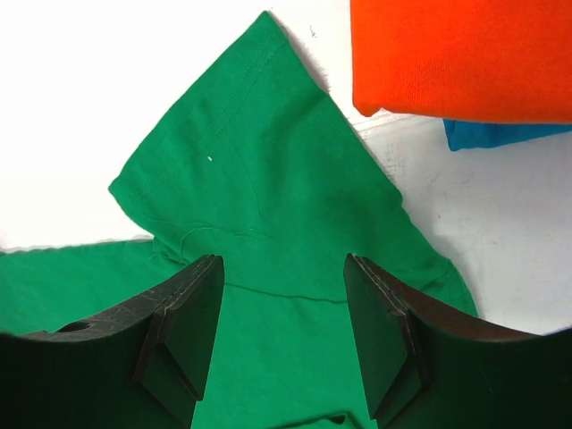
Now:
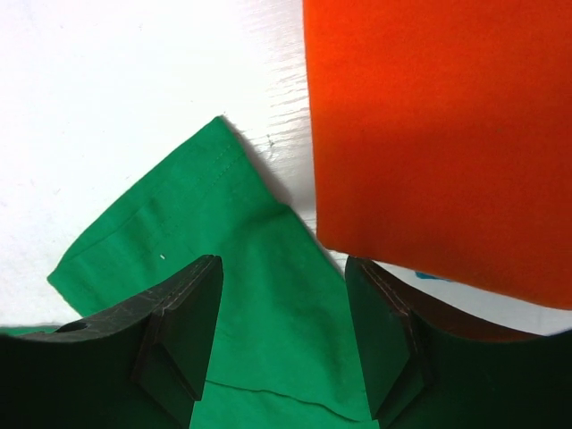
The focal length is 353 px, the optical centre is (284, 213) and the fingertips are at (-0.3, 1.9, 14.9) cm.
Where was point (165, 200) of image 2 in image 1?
[216, 100]
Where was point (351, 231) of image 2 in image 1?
[386, 87]
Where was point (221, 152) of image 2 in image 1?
[267, 41]
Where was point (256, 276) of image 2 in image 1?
[294, 171]
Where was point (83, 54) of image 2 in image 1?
out of view
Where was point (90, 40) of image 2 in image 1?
out of view
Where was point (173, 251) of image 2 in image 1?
[220, 152]
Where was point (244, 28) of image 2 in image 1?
out of view
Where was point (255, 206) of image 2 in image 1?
[296, 90]
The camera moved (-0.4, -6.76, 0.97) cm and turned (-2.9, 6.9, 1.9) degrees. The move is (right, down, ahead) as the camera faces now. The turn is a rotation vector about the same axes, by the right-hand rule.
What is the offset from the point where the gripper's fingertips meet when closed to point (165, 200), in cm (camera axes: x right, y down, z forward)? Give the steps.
Same point in image 1: (216, 100)
Lens distortion: small
Corrected for the turn = (216, 100) rotated by (2.9, -6.9, -1.9) degrees = (165, 79)
Disparity in y = 79 - 200 = -121 px
Pixels from centre = 79 - 213 = -134 px
Depth = (focal length · move down - pixels from centre · move ahead) / disparity = (353 · (-6.76) - (-134) · 0.97) / (-121) = (-2386.28 - (-129.98)) / (-121) = -2256.3 / (-121) = 18.6 cm
Right of the camera = (x - centre x) · depth / focal length = (165 - 284) · 18.6 / 353 = -6.3 cm
Down from the camera = (y - centre y) · depth / focal length = (200 - 213) · 18.6 / 353 = -0.7 cm
From the fingertips = (right, down, depth) - fingertips = (-6.3, -0.7, 18.6) - (-0.3, 1.9, 14.9) = (-6.0, -2.6, 3.7) cm
Between the fingers? no
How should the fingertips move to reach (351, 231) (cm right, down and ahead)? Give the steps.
Same point in image 1: (386, 87)
Lens distortion: small
Corrected for the turn = (386, 87) rotated by (2.9, -6.9, -1.9) degrees = (338, 67)
Disparity in y = 67 - 231 = -164 px
Pixels from centre = 67 - 213 = -146 px
Depth = (focal length · move down - pixels from centre · move ahead) / disparity = (353 · (-6.76) - (-146) · 0.97) / (-164) = (-2386.28 - (-141.62)) / (-164) = -2244.66 / (-164) = 13.7 cm
Right of the camera = (x - centre x) · depth / focal length = (351 - 284) · 13.7 / 353 = 2.6 cm
Down from the camera = (y - centre y) · depth / focal length = (231 - 213) · 13.7 / 353 = 0.7 cm
From the fingertips = (right, down, depth) - fingertips = (2.6, 0.7, 13.7) - (-0.3, 1.9, 14.9) = (2.9, -1.2, -1.2) cm
Between the fingers? maybe
